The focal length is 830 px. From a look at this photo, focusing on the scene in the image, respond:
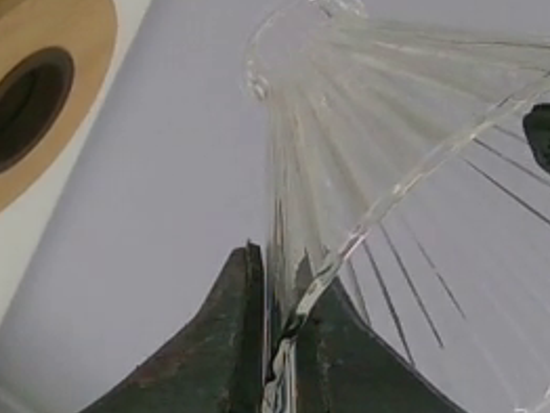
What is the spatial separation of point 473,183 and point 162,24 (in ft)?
1.91

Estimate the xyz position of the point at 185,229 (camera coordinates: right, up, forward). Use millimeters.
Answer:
(-84, -21, 791)

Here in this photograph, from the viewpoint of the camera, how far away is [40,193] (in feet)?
2.55

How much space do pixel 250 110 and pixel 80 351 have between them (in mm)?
331

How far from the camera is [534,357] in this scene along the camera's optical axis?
0.21 metres

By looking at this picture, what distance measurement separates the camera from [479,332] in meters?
0.21

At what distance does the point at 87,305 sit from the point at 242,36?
0.33 m

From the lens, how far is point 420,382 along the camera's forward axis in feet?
0.29

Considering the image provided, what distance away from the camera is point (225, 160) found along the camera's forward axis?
2.478 ft

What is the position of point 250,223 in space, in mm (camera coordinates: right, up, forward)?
(-22, -15, 764)

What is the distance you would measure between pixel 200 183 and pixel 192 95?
3.27 inches

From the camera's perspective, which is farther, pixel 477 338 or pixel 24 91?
pixel 24 91

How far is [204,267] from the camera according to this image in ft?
2.61

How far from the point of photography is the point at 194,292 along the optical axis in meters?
0.81

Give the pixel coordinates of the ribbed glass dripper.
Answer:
[475, 210]

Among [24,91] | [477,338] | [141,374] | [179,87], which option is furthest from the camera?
[179,87]

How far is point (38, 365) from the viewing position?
0.90 metres
